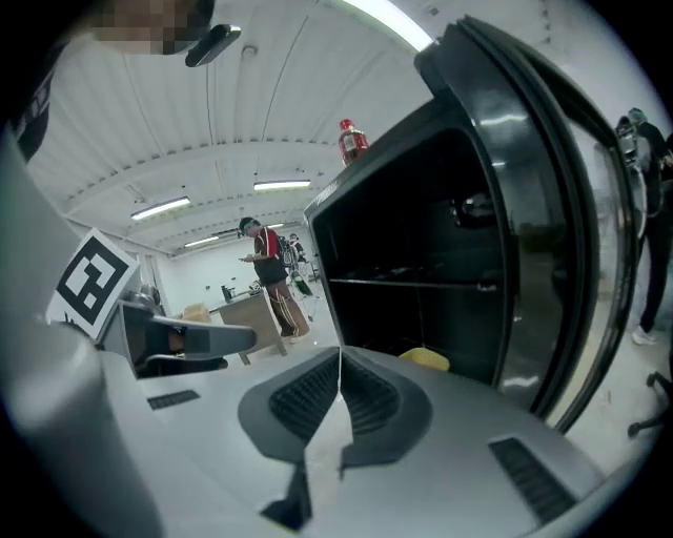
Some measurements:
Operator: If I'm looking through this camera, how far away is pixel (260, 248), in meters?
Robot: 1.56
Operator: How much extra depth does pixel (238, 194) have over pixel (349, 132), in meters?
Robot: 2.85
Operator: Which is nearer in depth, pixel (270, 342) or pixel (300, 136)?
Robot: pixel (270, 342)
